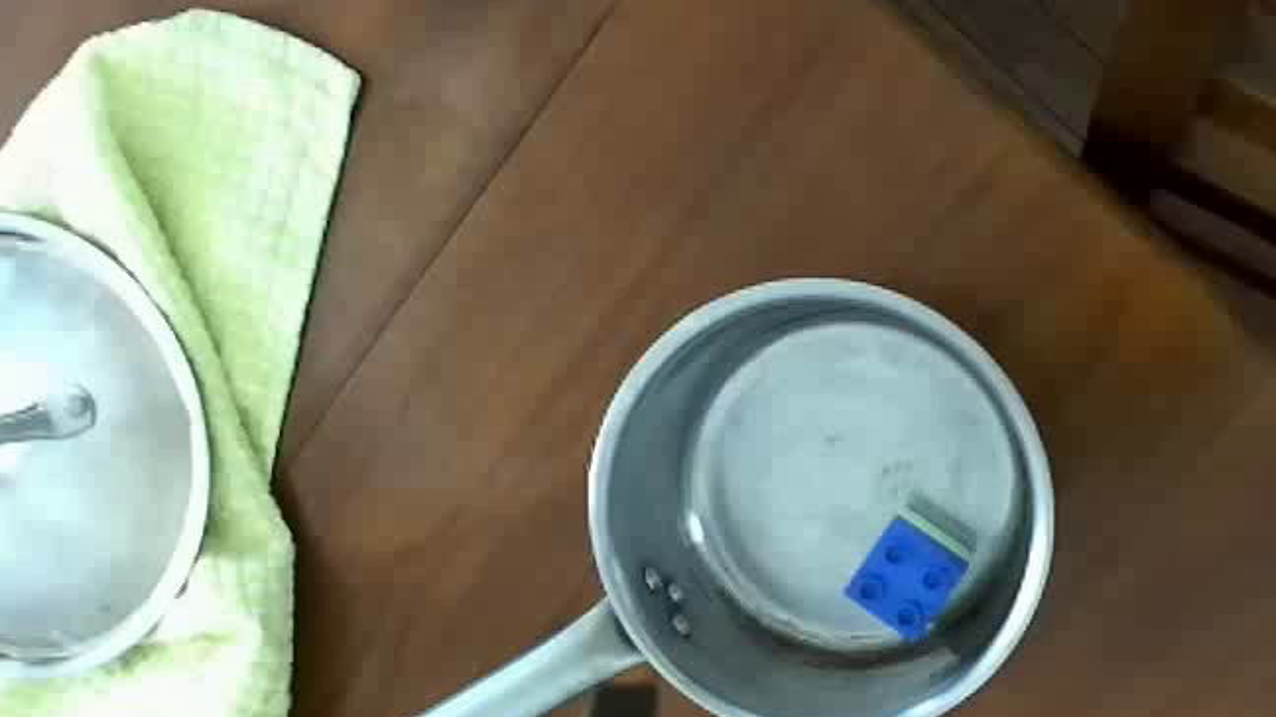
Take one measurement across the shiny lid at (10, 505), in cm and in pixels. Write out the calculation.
Real span ≈ 18.2 cm
Edge pixels: (10, 215), (10, 668)
Span in the image = 668 - 215 = 453 px
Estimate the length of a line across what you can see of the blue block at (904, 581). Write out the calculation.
Real span ≈ 3.4 cm
Edge pixels: (880, 619), (934, 537)
Span in the image = √((934 - 880)² + (619 - 537)²) = 98 px
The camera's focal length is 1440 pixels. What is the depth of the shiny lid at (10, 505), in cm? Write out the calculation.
Distance from the camera = focal length × real span / span in the image = 1440 × 18.2 / 453 = 57.9 cm
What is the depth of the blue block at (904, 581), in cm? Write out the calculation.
Distance from the camera = focal length × real span / span in the image = 1440 × 3.4 / 98 = 50.0 cm
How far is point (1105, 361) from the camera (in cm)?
51.7
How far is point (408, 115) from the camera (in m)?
0.548
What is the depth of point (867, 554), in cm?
54.0
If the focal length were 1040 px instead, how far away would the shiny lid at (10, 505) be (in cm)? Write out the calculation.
Distance from the camera = focal length × real span / span in the image = 1040 × 18.2 / 453 = 41.8 cm
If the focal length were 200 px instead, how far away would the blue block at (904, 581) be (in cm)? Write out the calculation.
Distance from the camera = focal length × real span / span in the image = 200 × 3.4 / 98 = 6.9 cm
